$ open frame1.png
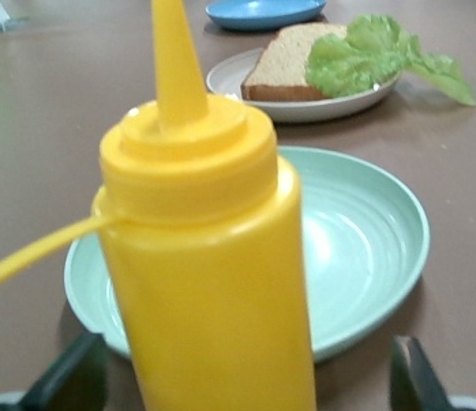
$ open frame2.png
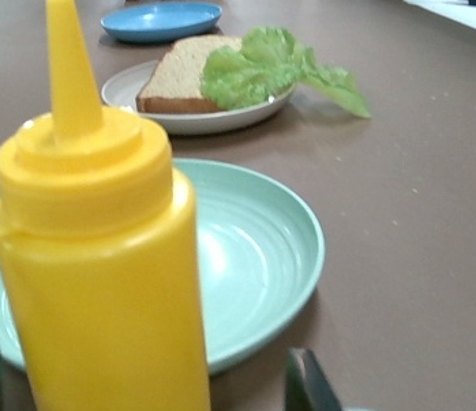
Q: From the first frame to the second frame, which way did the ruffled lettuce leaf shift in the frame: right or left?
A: left
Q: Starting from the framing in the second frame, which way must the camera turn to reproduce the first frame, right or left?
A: left
